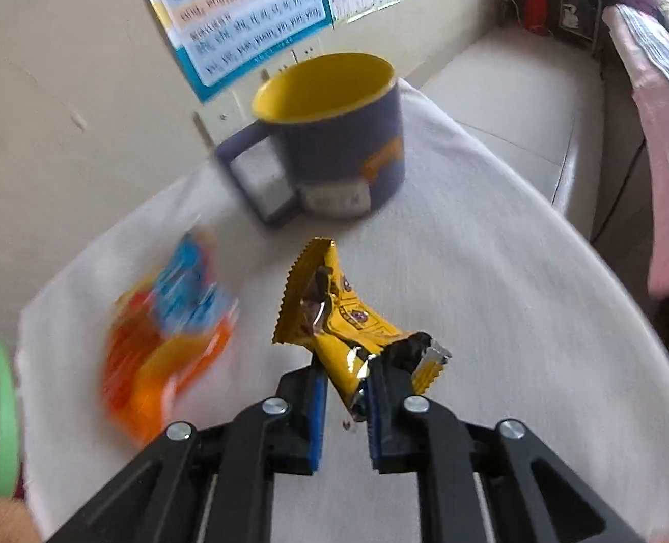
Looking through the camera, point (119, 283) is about 22 cm away.
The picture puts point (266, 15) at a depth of 45 cm.
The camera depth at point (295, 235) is 21 cm.
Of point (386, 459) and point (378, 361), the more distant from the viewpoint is point (378, 361).
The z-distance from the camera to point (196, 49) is 40 cm.
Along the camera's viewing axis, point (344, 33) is 63 cm out.
